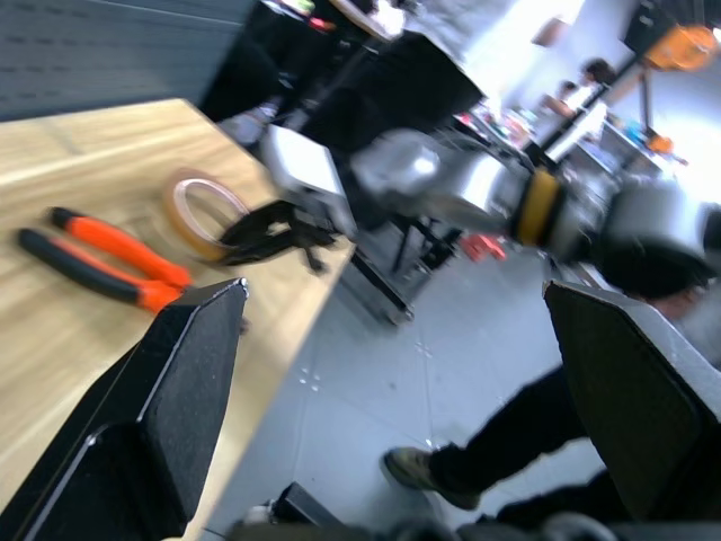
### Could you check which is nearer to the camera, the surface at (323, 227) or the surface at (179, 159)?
the surface at (323, 227)

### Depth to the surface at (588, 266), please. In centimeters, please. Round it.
around 33 cm

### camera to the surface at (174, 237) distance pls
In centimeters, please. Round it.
around 38 cm

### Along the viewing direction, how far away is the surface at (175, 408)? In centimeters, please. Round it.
around 7 cm

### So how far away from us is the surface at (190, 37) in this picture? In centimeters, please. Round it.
around 53 cm

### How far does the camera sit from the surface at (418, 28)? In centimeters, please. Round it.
around 109 cm

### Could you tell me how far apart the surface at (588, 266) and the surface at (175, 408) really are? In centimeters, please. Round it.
around 33 cm

